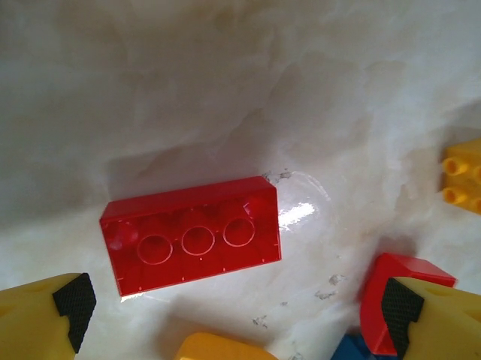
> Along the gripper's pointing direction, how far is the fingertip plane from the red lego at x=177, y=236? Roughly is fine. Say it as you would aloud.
two centimetres
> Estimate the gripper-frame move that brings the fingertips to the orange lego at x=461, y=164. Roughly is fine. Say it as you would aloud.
right by eleven centimetres, up by two centimetres, forward by six centimetres
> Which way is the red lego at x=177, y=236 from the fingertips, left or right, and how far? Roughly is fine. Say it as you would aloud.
left by two centimetres
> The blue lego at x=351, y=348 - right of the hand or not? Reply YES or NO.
YES
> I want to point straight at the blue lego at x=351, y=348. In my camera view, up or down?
down
